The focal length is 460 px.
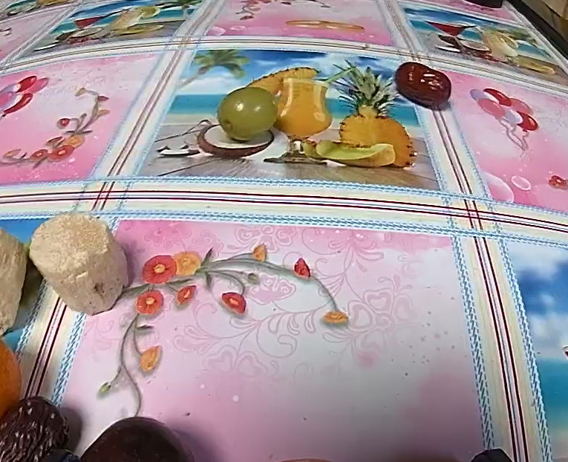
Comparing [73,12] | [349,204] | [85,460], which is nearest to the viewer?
[85,460]

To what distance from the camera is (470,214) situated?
6.78 inches

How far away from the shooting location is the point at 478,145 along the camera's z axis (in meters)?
0.208

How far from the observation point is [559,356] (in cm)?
12.8

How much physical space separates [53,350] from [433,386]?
11.7 cm

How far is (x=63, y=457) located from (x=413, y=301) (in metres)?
0.112

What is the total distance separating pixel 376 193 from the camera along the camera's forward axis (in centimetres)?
17.8

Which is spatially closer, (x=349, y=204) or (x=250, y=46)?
(x=349, y=204)

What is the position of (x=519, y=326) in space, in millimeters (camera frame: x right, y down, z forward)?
(79, 29, 136)

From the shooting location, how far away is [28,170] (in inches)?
7.54

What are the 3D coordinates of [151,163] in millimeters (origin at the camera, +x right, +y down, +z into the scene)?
(-56, -30, 190)

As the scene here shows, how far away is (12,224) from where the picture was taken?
166mm

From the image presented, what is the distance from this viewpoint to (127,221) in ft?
0.543

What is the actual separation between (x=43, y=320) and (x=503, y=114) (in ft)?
0.810

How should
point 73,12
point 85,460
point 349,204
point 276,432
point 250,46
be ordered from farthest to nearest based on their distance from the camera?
point 73,12
point 250,46
point 349,204
point 276,432
point 85,460

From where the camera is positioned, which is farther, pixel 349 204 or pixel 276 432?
pixel 349 204

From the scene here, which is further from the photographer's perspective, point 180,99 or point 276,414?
point 180,99

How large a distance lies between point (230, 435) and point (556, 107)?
10.81 inches

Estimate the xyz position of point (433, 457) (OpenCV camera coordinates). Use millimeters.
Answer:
(41, 59, 106)

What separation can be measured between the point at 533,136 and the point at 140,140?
0.661 ft

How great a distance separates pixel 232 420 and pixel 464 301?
84 mm

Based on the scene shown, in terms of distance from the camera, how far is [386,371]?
125mm

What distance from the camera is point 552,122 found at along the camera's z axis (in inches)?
9.29
